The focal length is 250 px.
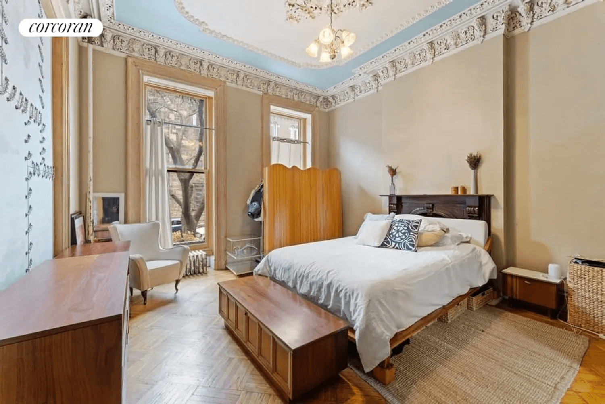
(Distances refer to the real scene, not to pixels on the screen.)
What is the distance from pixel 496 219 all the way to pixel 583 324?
1.18 meters

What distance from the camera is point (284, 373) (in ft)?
4.99

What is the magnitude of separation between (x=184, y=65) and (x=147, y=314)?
3.46 metres

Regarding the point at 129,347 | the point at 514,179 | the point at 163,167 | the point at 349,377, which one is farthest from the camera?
the point at 163,167

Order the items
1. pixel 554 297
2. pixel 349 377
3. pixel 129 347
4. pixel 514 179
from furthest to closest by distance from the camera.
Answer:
1. pixel 514 179
2. pixel 554 297
3. pixel 129 347
4. pixel 349 377

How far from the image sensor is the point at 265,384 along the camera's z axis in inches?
65.5

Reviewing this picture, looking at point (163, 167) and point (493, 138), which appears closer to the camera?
point (493, 138)

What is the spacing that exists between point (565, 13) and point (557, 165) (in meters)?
1.59

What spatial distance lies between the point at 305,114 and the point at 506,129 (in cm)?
348

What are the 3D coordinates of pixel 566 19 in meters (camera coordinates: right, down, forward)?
(2.77, -1.90, 2.57)

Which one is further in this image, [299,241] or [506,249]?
[299,241]

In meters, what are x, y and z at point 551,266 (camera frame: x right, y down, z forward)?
(2.56, 0.66, 2.52)

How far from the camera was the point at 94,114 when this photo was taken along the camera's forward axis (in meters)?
3.11

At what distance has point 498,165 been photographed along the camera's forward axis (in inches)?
115

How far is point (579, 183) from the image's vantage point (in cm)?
252

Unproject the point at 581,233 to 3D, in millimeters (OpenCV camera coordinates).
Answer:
(2858, 324, 2514)

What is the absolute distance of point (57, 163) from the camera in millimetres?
2008

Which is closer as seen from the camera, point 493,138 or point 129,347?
point 129,347

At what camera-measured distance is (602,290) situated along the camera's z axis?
7.13 feet

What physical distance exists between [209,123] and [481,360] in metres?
4.46

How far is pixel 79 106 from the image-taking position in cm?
289

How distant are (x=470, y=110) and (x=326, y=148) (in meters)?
2.88

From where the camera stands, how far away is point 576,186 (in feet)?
8.32
